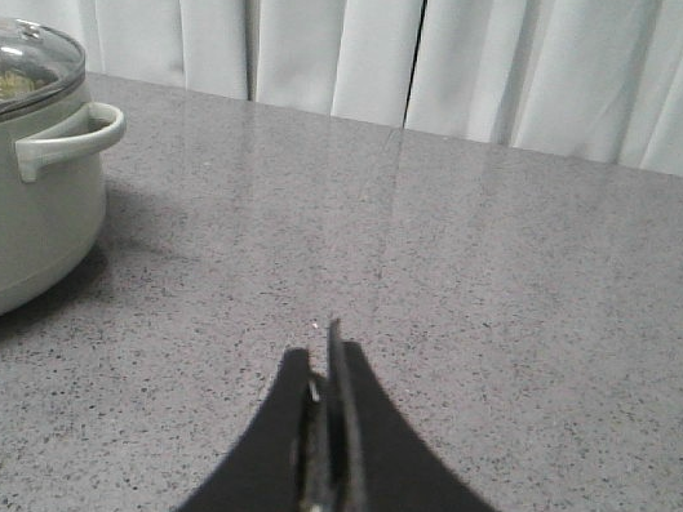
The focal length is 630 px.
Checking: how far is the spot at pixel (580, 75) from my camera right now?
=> 0.689 m
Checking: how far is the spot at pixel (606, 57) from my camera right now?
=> 0.675 m
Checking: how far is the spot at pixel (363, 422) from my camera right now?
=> 0.087 m
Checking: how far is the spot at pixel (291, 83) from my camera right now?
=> 0.778 m
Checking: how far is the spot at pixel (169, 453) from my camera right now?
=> 0.325 m
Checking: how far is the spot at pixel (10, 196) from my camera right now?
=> 0.342 m
